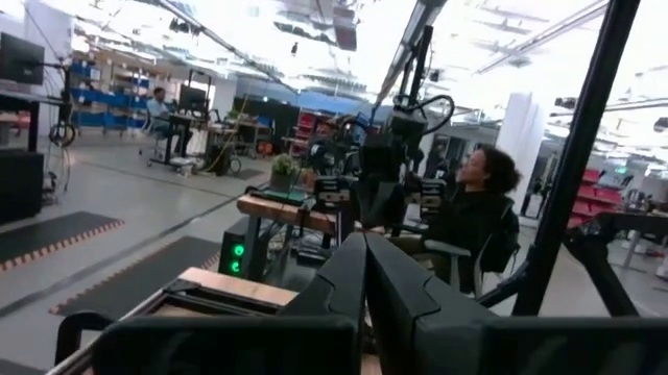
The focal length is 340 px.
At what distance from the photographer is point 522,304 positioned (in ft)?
2.22

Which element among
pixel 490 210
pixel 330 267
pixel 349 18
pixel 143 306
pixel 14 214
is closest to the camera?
pixel 330 267

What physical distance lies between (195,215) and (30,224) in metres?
1.46

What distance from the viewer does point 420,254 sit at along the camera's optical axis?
6.835 ft

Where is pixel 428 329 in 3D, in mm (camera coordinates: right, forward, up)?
(15, 55, -23)

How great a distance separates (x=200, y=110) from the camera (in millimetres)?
5635

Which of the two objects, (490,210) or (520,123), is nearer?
(490,210)

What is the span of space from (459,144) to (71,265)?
5071 millimetres

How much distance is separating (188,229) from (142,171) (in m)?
2.42

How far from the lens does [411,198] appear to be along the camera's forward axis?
1.542 ft

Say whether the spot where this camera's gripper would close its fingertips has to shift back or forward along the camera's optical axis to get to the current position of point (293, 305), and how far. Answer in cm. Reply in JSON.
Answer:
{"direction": "back", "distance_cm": 4.9}

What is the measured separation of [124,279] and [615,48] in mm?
2877

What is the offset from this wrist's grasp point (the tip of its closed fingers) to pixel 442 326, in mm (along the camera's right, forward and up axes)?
(6, -58, -2)

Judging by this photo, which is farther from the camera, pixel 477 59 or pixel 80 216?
pixel 477 59

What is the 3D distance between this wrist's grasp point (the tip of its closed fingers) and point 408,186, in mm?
375

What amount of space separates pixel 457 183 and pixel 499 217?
0.32m

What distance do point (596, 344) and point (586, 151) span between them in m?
0.73

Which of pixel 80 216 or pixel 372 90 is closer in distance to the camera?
pixel 80 216

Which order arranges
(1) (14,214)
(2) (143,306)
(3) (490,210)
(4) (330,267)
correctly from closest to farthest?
(4) (330,267)
(2) (143,306)
(3) (490,210)
(1) (14,214)

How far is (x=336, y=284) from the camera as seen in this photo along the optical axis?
69 mm

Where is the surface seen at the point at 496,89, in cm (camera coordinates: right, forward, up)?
(246.6, 517.1, 156.2)

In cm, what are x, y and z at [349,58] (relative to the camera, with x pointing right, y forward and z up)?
(21.1, 547.6, 213.9)

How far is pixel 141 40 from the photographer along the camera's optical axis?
5402mm

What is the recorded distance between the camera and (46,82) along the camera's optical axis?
143.54 inches

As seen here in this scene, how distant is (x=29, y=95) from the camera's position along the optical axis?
3.42 m

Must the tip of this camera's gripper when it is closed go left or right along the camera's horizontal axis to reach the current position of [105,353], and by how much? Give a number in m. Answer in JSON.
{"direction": "left", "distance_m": 0.034}

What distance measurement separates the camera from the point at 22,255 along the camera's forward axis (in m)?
2.46
